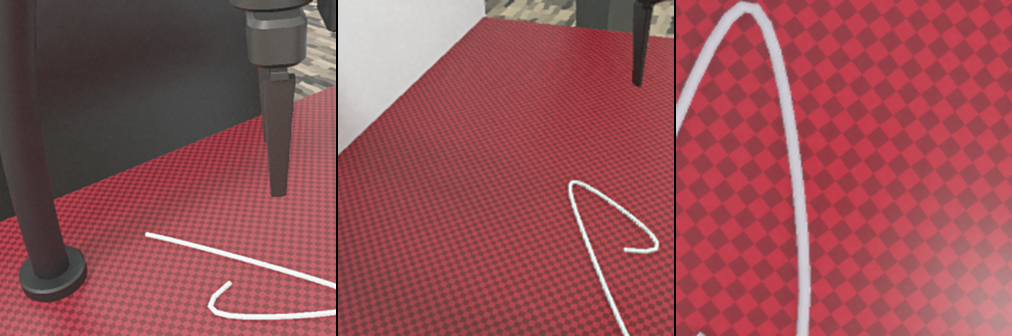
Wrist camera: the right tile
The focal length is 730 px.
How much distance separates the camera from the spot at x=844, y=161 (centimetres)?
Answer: Somewhere near 35.6 centimetres.
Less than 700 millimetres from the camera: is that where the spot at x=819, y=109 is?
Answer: Yes
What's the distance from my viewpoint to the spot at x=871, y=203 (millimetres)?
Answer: It's about 357 millimetres away.
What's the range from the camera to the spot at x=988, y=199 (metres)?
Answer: It's 0.357 metres away.
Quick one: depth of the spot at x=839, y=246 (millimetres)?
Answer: Maybe 358 millimetres.
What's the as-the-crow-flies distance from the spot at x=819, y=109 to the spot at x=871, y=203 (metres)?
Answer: My estimate is 0.052 metres.
